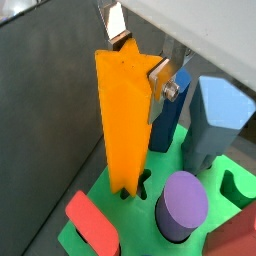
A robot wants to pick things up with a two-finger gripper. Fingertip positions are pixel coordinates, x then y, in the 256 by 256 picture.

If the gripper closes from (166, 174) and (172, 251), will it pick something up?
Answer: Yes

